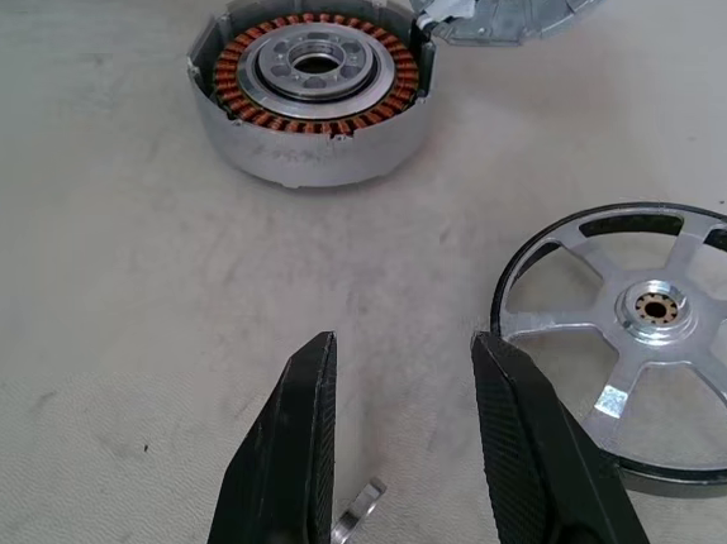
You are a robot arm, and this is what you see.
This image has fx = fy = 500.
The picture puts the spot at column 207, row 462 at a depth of 123 mm.
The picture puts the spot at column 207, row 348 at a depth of 140 mm.
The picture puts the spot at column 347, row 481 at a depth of 122 mm.
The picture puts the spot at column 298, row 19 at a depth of 199 mm.
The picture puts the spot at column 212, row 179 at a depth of 176 mm.
